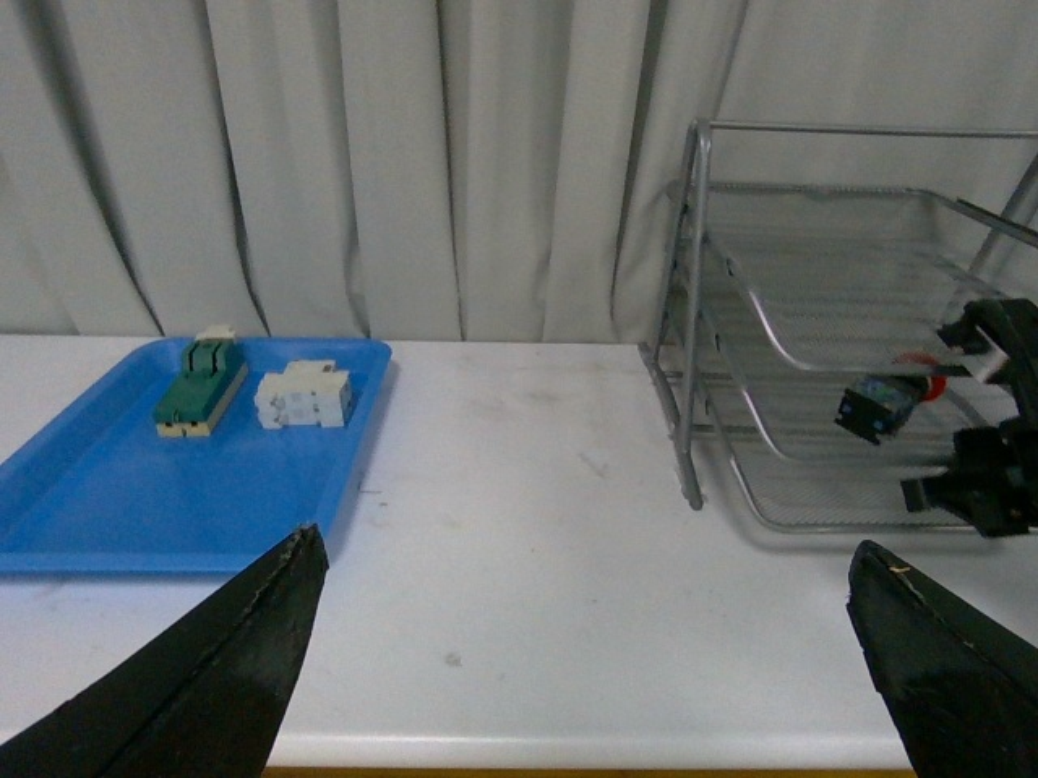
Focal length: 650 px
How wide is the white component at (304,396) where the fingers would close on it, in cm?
8.2
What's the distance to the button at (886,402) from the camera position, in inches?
15.2
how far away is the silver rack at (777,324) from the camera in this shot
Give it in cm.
37.6
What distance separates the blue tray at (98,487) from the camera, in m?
0.525
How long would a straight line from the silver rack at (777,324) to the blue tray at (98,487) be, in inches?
20.8
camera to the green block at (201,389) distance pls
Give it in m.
0.586
